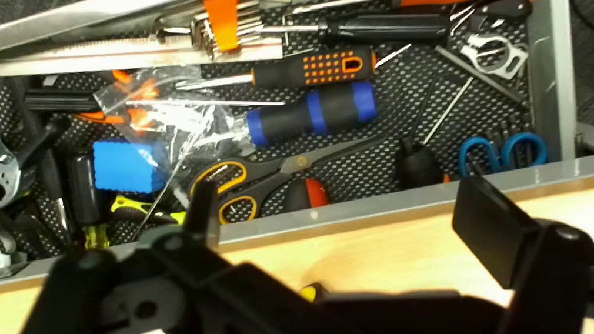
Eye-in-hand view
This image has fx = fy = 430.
lens-to-blue block distance (cm)	38.5
camera-nearest of the spot at pixel column 590, row 26 and the spot at pixel column 208, row 162	spot at pixel column 208, row 162
estimated depth of the spot at pixel column 560, row 324 (cm)	7.9
